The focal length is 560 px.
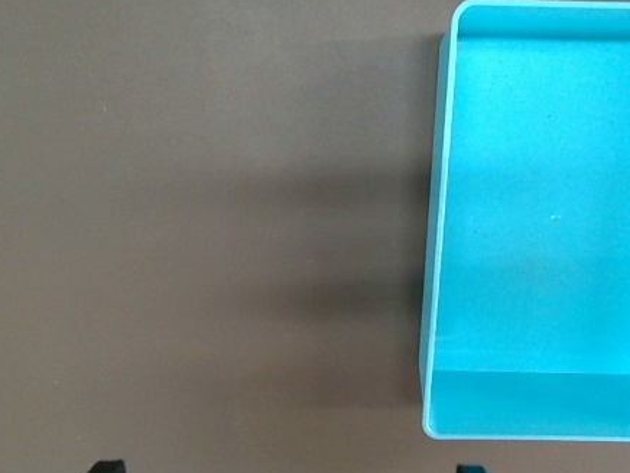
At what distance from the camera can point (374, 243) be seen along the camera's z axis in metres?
0.499

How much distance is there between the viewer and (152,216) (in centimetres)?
50.3

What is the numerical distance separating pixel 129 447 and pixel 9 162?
0.294 meters

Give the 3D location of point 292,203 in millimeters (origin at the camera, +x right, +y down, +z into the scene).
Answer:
(-19, -28, 495)

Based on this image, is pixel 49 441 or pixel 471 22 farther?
pixel 49 441

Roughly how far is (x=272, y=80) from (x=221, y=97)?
0.045m

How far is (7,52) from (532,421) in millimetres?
529

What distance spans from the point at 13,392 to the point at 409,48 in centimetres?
49.2

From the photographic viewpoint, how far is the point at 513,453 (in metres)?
0.540

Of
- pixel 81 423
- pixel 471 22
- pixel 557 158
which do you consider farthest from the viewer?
pixel 81 423

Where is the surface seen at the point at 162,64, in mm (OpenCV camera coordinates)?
(-125, -141, 475)

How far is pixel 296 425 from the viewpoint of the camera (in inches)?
21.39

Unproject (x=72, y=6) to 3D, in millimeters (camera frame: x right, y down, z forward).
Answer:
(-195, -185, 468)

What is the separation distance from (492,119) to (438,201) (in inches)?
4.40

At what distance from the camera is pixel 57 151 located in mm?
494

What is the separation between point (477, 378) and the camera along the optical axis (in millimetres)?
510

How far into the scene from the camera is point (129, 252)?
1.679 feet

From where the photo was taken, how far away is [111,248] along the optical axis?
1.678 ft

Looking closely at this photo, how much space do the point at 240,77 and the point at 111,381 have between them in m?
0.312

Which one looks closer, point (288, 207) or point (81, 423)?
point (288, 207)

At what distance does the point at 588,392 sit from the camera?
48.5 cm

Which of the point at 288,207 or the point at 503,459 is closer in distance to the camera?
the point at 288,207

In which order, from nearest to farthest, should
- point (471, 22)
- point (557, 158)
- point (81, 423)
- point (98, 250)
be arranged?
point (471, 22)
point (557, 158)
point (98, 250)
point (81, 423)
